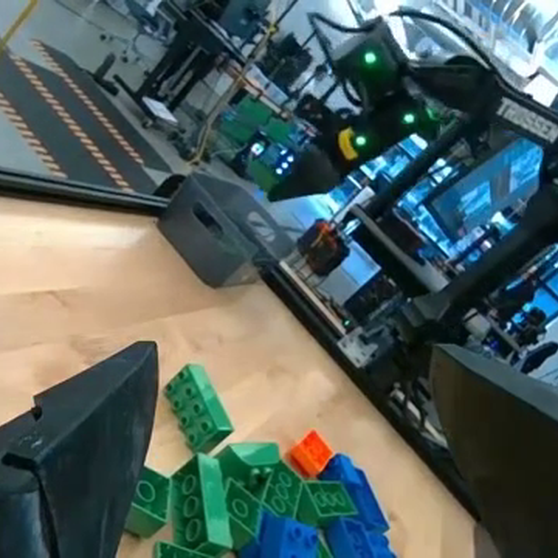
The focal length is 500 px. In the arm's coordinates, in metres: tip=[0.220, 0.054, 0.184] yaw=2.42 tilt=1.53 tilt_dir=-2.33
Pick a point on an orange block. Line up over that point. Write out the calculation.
Orange block: at (309, 454)
Spot straight below the gripper: below the image
Offset right in the image ≈ 0.218 m
Offset up in the image ≈ 0.278 m
Image right, in the arm's axes = (cos(yaw), sin(yaw)) = (cos(2.42), sin(2.42)) = (-0.751, 0.661)
Image up, in the arm's axes = (-sin(yaw), cos(yaw)) = (-0.661, -0.751)
Move = offset right × image right + offset up × image up = 0.218 × (-0.751, 0.661) + 0.278 × (-0.661, -0.751) = (-0.347, -0.065) m
Goal = tip + move = (0.220, 0.054) + (-0.347, -0.065) = (-0.127, -0.011) m
Length of the move = √((-0.347)² + (-0.065)²) = 0.353 m
Lined up already (within 0.02 m)? 0.353 ≥ 0.02, so no
